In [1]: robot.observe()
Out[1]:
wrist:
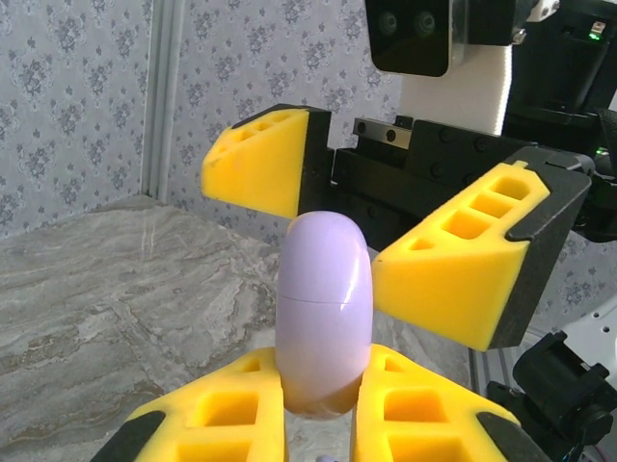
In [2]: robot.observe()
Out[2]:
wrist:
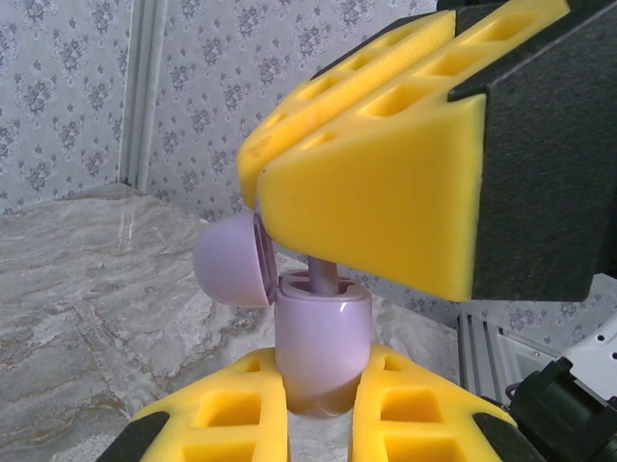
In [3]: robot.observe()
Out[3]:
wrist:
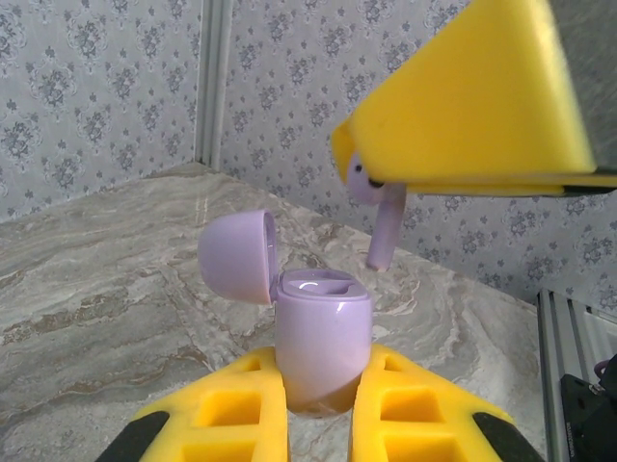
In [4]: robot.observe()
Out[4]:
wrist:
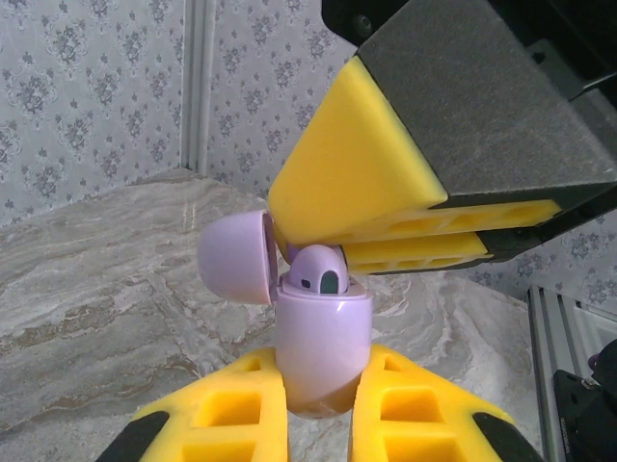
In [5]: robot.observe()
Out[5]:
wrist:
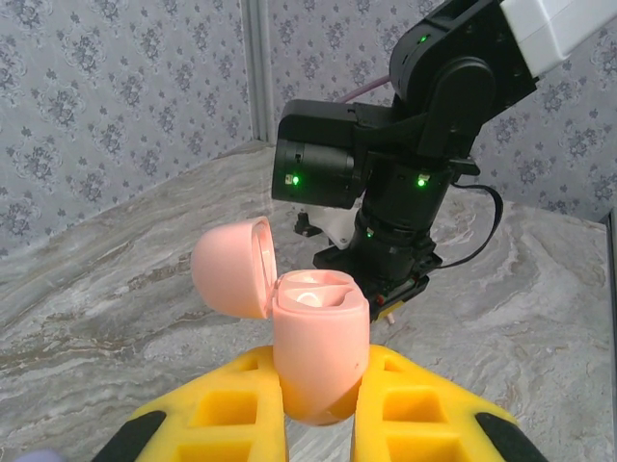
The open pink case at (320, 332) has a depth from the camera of 6.9 centimeters.
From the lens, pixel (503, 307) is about 43.6 centimeters away.
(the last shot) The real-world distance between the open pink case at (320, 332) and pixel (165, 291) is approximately 43.2 centimeters.
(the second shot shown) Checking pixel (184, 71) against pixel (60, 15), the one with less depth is pixel (60, 15).
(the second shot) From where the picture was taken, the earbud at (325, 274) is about 7.7 centimeters away.
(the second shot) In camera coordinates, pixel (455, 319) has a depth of 68.5 centimeters.
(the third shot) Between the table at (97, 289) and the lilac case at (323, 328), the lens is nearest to the lilac case.
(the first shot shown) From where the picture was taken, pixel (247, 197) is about 18.3 centimeters away.
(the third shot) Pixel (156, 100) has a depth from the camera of 69.0 centimeters.
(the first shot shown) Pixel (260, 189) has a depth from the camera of 18.3 centimeters.
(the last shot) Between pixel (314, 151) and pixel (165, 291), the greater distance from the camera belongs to pixel (165, 291).
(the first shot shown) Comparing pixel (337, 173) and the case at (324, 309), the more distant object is pixel (337, 173).
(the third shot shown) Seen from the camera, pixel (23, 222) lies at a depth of 50.9 centimeters.
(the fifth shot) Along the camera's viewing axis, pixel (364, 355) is 7.5 centimeters out.
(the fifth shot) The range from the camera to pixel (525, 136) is 62.4 centimeters.
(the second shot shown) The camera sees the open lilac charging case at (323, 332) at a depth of 7.2 centimeters.
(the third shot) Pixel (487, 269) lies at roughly 66.0 centimeters from the camera.
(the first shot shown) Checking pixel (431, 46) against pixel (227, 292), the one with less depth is pixel (431, 46).
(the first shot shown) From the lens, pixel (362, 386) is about 7.1 centimeters away.
